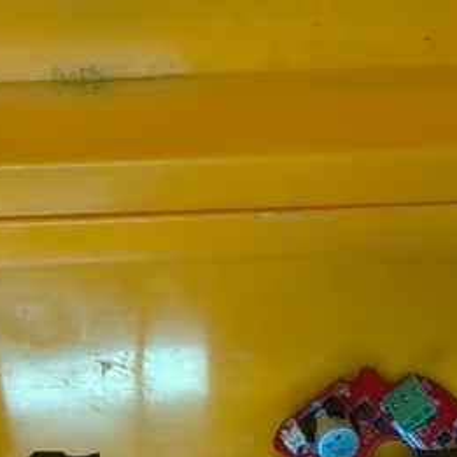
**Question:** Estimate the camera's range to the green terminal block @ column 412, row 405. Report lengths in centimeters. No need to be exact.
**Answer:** The green terminal block @ column 412, row 405 sits 27 centimeters from the camera.

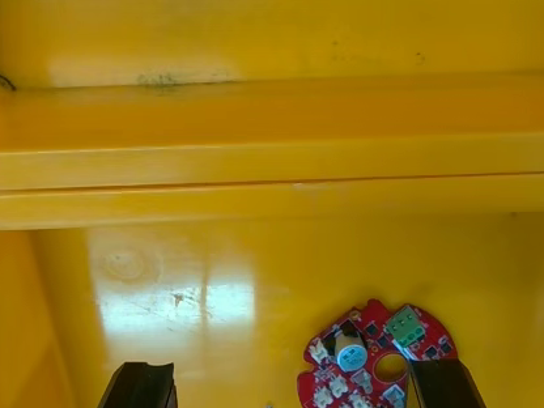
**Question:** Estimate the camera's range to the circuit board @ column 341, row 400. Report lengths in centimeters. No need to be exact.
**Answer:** The circuit board @ column 341, row 400 sits 28 centimeters from the camera.

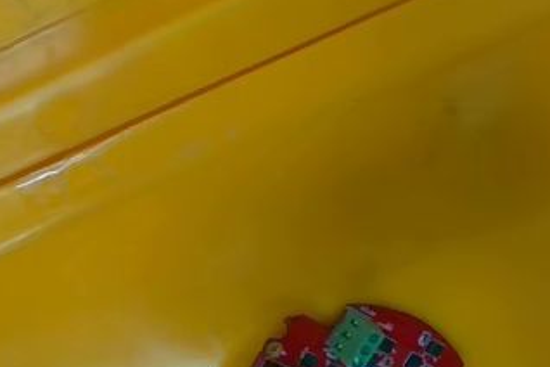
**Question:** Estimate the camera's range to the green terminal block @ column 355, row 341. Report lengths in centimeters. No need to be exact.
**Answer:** The green terminal block @ column 355, row 341 sits 23 centimeters from the camera.

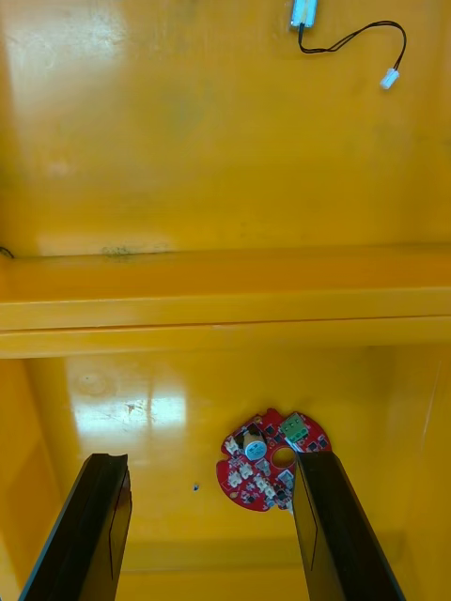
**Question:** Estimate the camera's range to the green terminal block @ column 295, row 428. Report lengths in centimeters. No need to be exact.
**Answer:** The green terminal block @ column 295, row 428 sits 28 centimeters from the camera.

